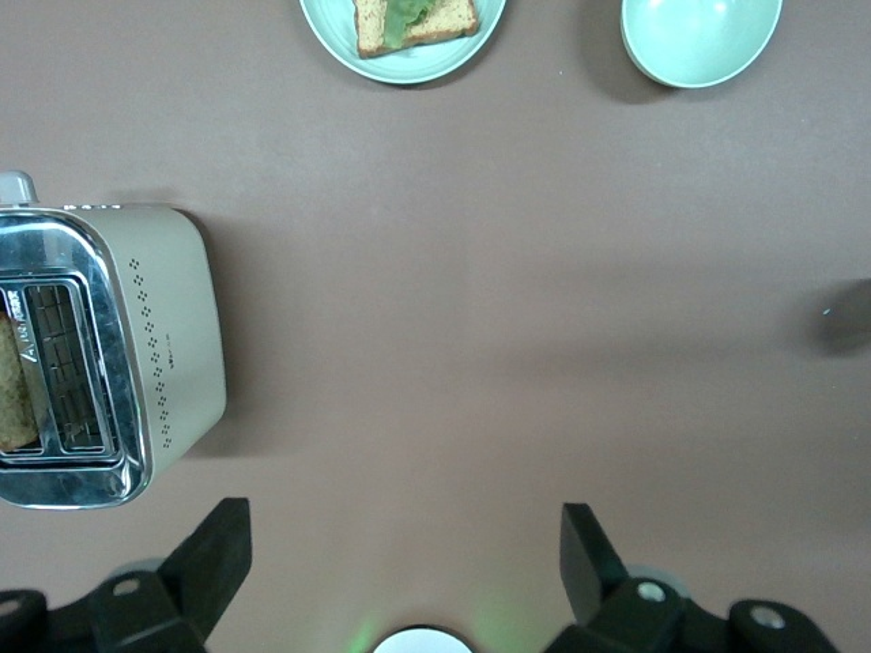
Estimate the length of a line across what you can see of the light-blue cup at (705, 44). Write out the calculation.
Physical size ≈ 12.1 cm
Edges: (625, 44), (766, 44)
Size in pixels = 766 - 625 = 141 px
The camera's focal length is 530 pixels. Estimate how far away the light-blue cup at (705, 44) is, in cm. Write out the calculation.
Distance from the camera = focal length * physical size / size in pixels = 530 * 12.1 / 141 = 45.5 cm
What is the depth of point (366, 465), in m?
0.627
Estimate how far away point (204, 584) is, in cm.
12.2
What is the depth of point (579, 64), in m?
0.514
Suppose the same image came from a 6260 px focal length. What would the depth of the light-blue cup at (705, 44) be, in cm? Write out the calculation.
Distance from the camera = focal length * physical size / size in pixels = 6260 * 12.1 / 141 = 537.2 cm
